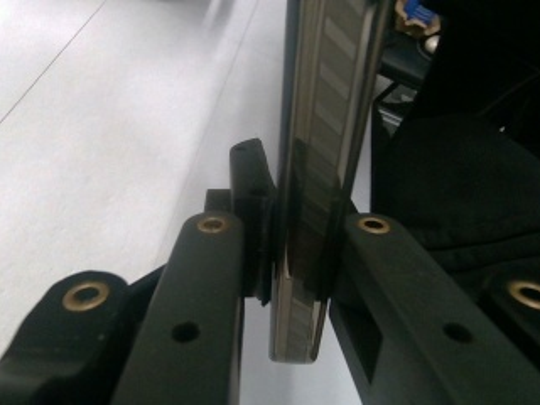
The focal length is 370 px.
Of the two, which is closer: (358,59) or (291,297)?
(358,59)

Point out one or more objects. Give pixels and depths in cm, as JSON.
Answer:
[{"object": "plate", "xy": [313, 210], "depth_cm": 7.9}]

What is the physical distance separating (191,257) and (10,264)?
0.373ft

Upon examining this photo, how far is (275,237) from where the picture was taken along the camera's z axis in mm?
90

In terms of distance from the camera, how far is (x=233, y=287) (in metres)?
0.06

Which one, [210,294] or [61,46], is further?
[61,46]

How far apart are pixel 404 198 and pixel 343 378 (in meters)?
0.14

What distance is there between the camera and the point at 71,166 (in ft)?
0.55

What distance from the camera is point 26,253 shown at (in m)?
0.14

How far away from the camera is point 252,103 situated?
23.5cm

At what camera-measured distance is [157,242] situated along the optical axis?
166mm

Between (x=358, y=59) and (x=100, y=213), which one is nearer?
(x=358, y=59)

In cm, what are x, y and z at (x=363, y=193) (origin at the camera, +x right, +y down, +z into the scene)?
(5.8, -0.6, 23.4)

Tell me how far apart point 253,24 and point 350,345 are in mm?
261

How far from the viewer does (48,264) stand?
5.68 inches

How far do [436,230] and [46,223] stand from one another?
8.68 inches

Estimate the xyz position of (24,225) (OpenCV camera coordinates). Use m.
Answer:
(-0.104, 0.010, 0.148)

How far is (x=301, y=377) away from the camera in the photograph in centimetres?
16.1
